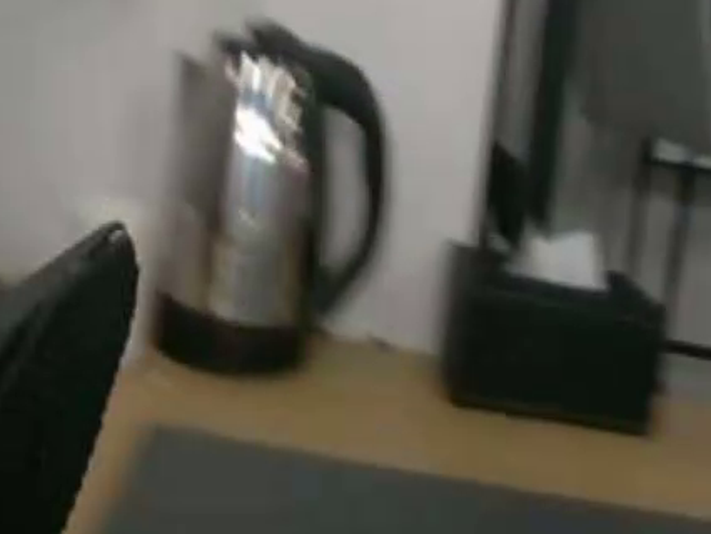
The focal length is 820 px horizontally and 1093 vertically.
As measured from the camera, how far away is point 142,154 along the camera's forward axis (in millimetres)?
882

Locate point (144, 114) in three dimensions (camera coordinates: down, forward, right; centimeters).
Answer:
(-12.3, 87.5, -22.5)

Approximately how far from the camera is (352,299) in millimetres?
871

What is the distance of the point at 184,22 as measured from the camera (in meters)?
0.85

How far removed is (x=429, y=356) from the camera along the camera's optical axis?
876 mm

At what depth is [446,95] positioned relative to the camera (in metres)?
0.83

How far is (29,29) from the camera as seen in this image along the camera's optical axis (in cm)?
87.9

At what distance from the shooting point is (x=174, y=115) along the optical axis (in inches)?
34.24

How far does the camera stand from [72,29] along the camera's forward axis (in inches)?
34.34

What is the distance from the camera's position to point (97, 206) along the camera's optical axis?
2.921ft
